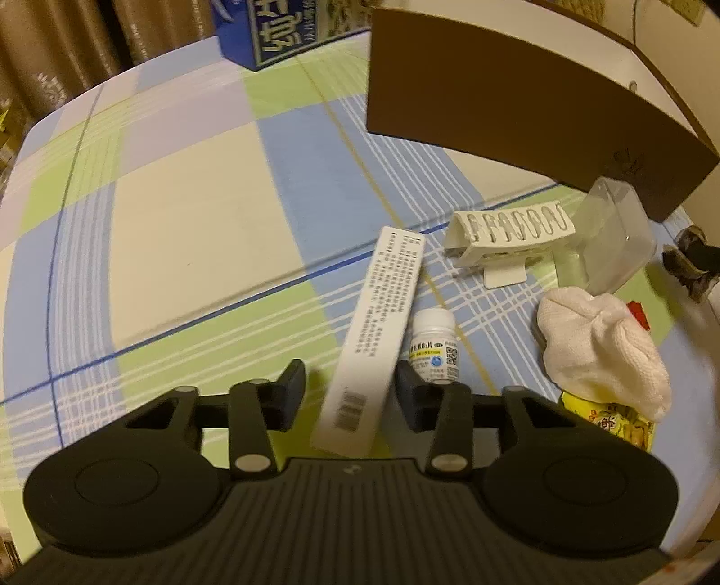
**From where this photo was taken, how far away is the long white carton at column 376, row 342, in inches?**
5.2 inches

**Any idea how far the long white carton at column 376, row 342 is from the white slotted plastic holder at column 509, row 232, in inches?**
3.5 inches

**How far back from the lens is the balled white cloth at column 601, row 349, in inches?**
4.6 inches

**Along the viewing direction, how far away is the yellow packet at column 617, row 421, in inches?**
5.0 inches

